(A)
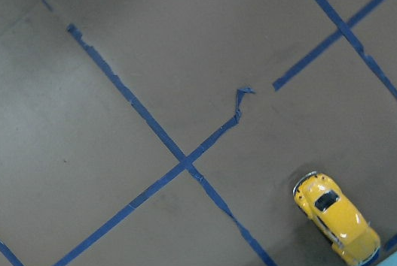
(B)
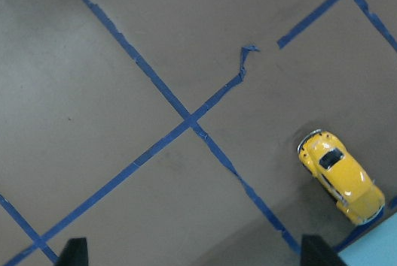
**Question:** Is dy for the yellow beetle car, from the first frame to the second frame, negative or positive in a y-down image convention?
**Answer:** negative

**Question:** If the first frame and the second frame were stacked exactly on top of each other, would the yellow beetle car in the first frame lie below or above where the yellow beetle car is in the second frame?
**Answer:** below

